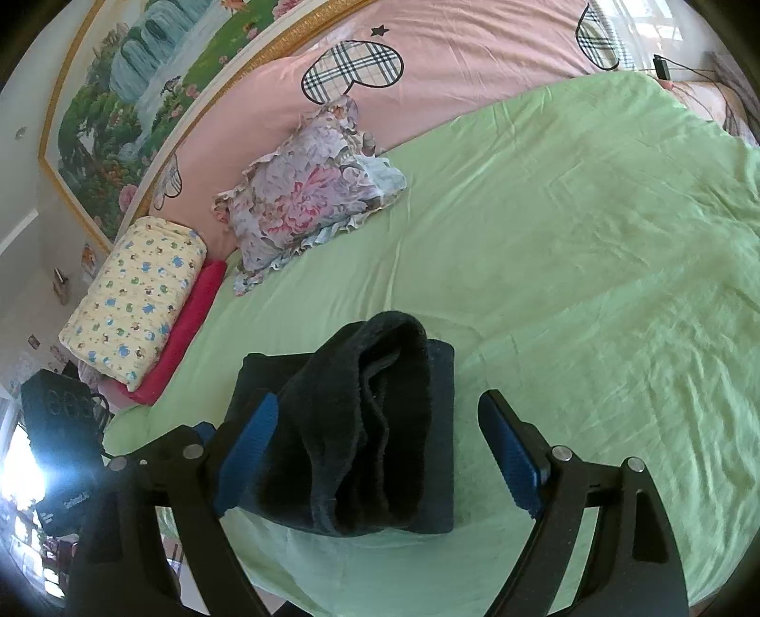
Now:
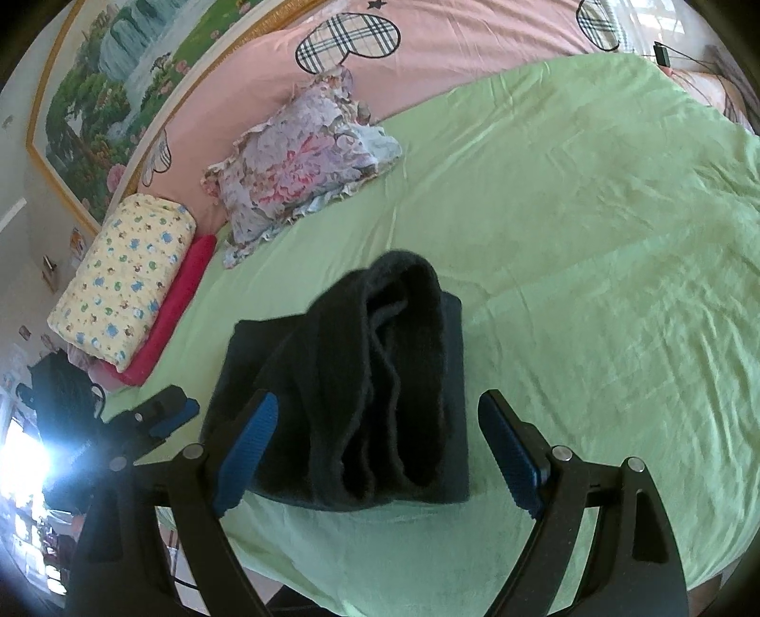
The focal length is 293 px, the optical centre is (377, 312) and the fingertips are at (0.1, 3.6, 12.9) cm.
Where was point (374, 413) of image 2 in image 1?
[365, 457]
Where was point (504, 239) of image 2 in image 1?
[499, 281]
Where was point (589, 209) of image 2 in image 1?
[584, 247]
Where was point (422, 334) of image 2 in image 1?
[411, 386]
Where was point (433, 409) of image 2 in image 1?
[418, 454]
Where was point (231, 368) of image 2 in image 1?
[240, 398]
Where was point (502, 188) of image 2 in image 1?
[500, 225]
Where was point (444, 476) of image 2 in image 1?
[427, 512]
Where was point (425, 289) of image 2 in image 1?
[414, 346]
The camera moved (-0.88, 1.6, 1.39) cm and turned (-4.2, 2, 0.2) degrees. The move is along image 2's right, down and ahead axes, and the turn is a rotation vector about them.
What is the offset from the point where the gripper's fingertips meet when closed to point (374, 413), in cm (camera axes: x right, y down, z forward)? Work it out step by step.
Match in image 1: (365, 457)
Lens distortion: small
Corrected for the turn = (365, 457) rotated by (4.2, -2, -0.2) degrees = (356, 431)
Disparity in x = 356 - 374 = -18 px
Pixels from centre = 356 - 377 = -21 px
Depth = (focal length * move right - pixels from centre * move ahead) / disparity = (293 * (-0.88) - (-21) * 1.39) / (-18) = (-257.84 - (-29.19)) / (-18) = -228.65 / (-18) = 12.7 cm
Right of the camera ≈ -0.1 cm
Down from the camera ≈ 4.6 cm
From the fingertips = (right, down, depth) - fingertips = (-0.1, 4.6, 12.7) - (0.1, 3.6, 12.9) = (-0.2, 1.0, -0.2) cm
Between the fingers? yes
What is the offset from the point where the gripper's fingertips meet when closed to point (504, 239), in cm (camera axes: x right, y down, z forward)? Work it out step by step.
Match in image 1: (499, 281)
Lens distortion: too large to triangulate
Depth by eye ≈ 21.9 cm
Right of the camera ≈ 10.4 cm
Down from the camera ≈ -6.0 cm
From the fingertips = (right, down, depth) - fingertips = (10.4, -6.0, 21.9) - (0.1, 3.6, 12.9) = (10.3, -9.6, 9.0) cm
Between the fingers? no
